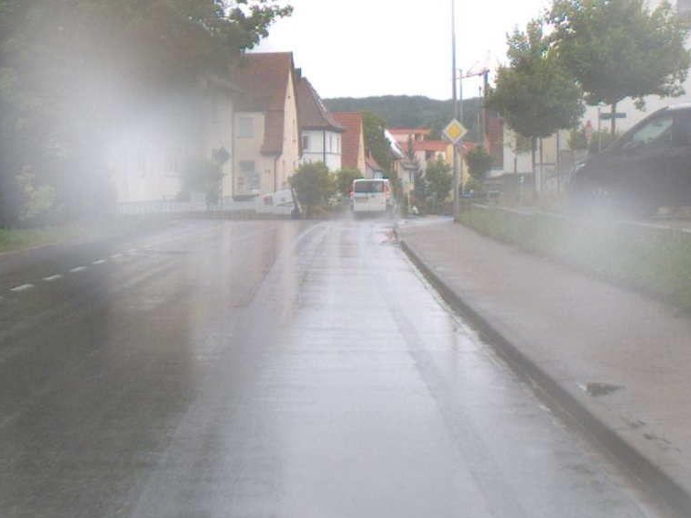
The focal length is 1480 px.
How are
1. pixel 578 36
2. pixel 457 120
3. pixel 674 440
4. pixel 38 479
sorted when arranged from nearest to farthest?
pixel 38 479
pixel 674 440
pixel 578 36
pixel 457 120

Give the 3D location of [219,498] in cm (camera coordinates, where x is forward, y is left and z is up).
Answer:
(705, 60, -107)

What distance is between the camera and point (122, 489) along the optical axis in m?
7.19

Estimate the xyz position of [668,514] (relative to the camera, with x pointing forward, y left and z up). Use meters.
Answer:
(6.94, -1.49, -1.12)

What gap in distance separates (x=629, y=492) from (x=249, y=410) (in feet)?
9.94

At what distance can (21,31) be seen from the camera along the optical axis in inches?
1512

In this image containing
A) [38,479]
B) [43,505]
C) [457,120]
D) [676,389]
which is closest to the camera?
[43,505]

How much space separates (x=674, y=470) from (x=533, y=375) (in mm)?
3940

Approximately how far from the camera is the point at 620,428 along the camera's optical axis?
8.51 metres

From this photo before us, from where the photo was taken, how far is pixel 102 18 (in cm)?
3922

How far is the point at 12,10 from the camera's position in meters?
37.7

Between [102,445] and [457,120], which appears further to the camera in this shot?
[457,120]

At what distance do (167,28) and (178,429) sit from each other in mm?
30627

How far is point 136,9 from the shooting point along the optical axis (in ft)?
143

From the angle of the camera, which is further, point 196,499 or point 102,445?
point 102,445

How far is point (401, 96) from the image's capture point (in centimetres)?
4523

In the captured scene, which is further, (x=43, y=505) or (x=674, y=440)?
(x=674, y=440)

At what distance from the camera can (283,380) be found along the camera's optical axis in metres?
10.9

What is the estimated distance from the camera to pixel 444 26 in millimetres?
44812

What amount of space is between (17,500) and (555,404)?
169 inches

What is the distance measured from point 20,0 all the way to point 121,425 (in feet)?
105

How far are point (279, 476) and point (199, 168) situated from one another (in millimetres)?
68687

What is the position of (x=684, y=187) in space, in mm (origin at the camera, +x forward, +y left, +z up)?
(25488, -5827, 1182)
